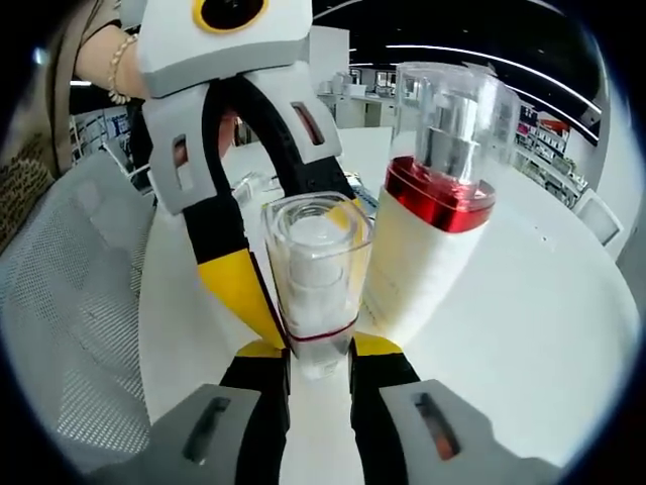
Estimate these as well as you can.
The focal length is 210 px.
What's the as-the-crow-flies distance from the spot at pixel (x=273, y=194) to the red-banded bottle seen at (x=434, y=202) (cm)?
Looks like 28.5 cm.

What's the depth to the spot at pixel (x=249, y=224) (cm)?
Estimated at 25.5 cm.

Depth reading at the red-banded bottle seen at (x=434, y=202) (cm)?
Its depth is about 5.7 cm.

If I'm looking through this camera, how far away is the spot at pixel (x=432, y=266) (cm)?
It's about 6.7 cm away.

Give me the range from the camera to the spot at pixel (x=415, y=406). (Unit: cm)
About 4.6 cm.

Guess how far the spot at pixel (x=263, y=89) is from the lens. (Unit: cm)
Around 8.0 cm.

